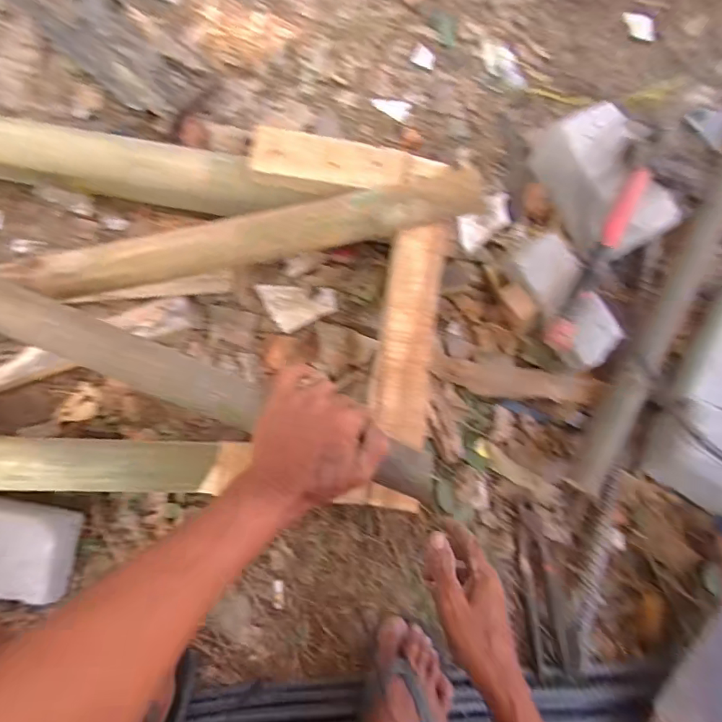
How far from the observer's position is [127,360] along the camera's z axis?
46.8 cm

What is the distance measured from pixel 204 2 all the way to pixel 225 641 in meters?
0.97

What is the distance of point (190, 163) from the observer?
59.7 centimetres

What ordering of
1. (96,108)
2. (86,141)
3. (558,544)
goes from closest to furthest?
(86,141)
(558,544)
(96,108)

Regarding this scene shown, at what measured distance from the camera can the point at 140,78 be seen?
70.5 cm

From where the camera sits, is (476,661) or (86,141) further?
(86,141)

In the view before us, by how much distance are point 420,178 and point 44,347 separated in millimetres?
443

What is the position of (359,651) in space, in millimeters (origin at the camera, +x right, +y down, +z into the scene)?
(-2, 374, 619)

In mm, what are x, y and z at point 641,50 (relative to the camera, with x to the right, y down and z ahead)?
(478, -529, 817)

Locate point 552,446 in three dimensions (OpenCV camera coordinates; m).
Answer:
(0.285, 0.127, 0.716)

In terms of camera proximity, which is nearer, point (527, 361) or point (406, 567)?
point (406, 567)

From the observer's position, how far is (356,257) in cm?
75.1

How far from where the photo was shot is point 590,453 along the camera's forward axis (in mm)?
668

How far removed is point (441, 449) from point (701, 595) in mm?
415

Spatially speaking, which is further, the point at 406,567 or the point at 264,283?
the point at 264,283

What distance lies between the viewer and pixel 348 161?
1.853ft

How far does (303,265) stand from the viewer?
0.73 meters

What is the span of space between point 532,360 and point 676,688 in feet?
1.48

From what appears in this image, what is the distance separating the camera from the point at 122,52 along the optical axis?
27.83 inches

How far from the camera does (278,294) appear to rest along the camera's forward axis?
71.9cm

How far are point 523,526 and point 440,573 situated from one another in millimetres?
257

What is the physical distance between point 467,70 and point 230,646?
3.108 feet

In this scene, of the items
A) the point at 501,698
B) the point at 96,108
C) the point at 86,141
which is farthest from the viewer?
the point at 96,108
